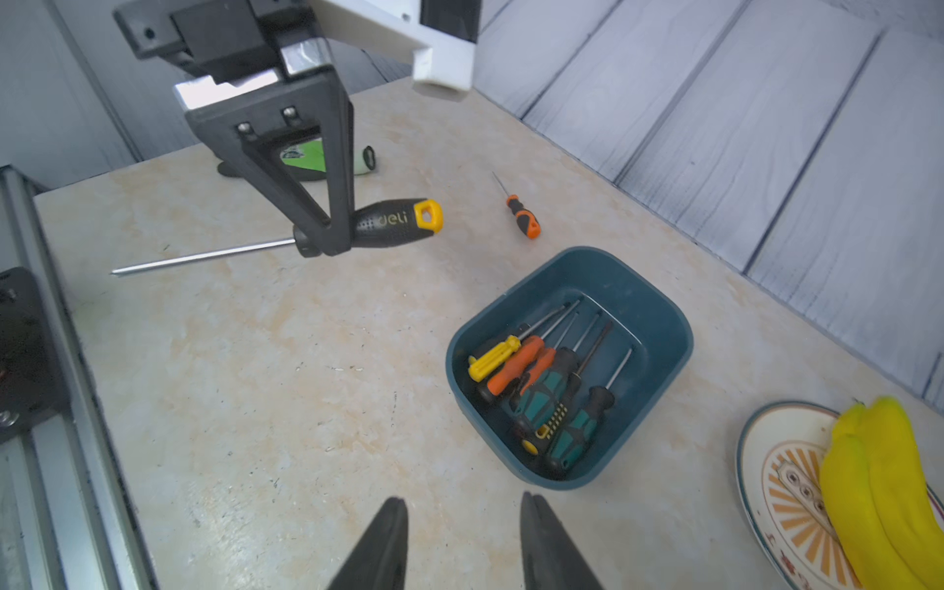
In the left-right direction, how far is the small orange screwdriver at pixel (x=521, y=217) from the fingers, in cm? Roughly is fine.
right: 7 cm
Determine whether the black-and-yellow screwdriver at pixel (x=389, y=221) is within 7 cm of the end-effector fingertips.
no
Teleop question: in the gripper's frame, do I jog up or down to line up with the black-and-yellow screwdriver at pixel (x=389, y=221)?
up
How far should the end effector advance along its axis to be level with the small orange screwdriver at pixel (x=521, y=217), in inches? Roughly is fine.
roughly 16 in
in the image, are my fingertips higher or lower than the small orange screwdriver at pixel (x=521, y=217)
lower
